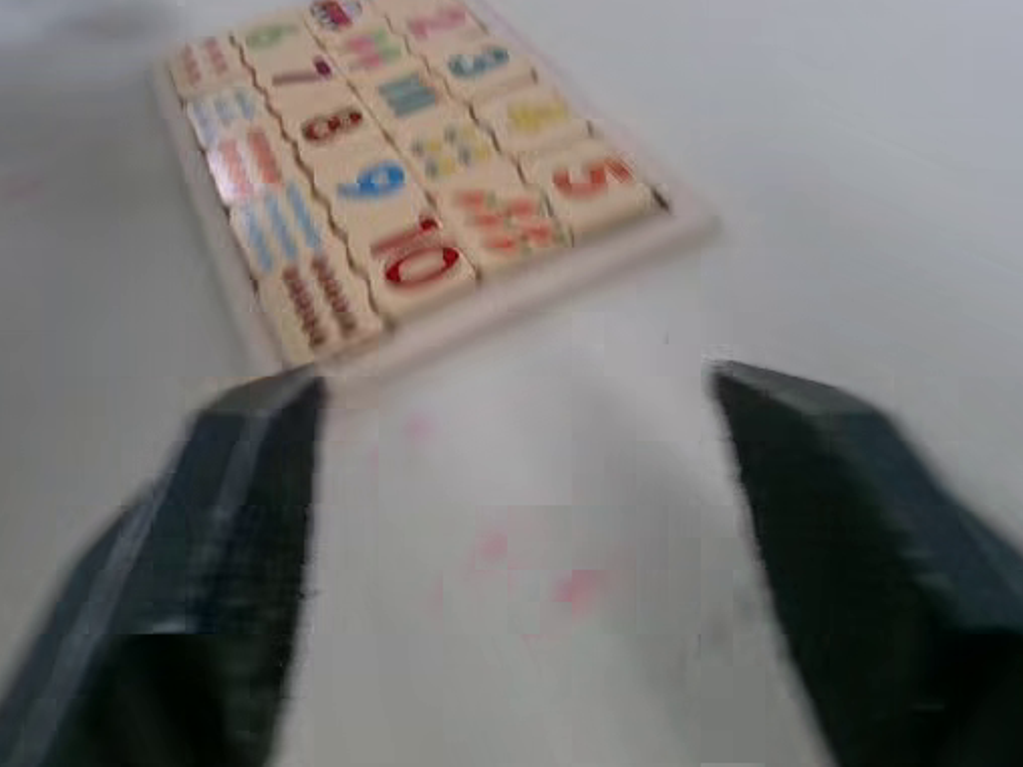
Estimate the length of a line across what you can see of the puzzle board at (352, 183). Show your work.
Actual span ≈ 12.6 cm
Endpoints: (208, 240), (578, 95)
Apparent span = √((578 − 208)² + (240 − 95)²) = 397 px
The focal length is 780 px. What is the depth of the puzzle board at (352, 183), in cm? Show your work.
Distance = focal length × actual span ÷ apparent span = 780 × 12.6 ÷ 397 = 24.8 cm
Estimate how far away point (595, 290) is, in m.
0.201
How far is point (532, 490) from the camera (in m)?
0.168
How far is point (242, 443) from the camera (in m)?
0.075
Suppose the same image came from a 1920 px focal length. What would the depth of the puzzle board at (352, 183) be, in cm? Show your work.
Distance = focal length × actual span ÷ apparent span = 1920 × 12.6 ÷ 397 = 60.9 cm
